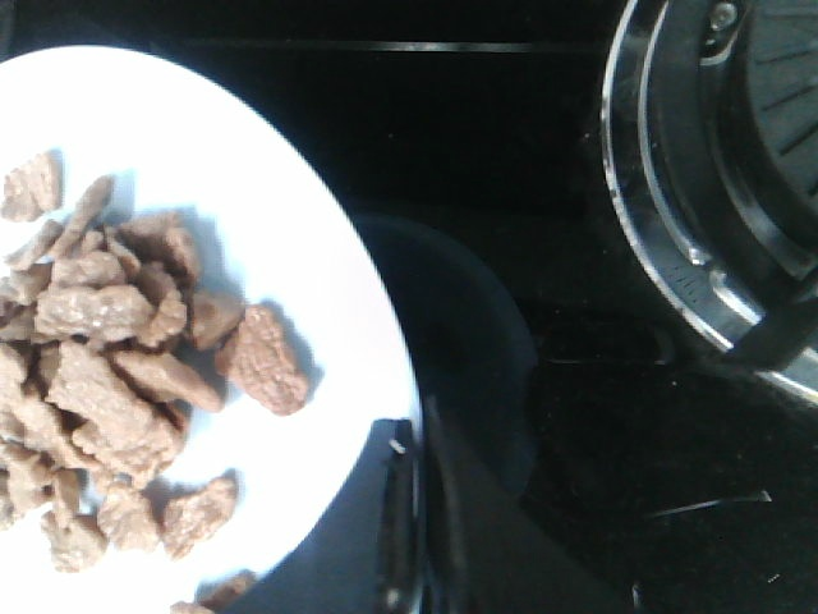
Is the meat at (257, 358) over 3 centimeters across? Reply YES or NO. NO.
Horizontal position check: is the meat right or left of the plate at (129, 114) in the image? Right.
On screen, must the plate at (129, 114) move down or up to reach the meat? Down.
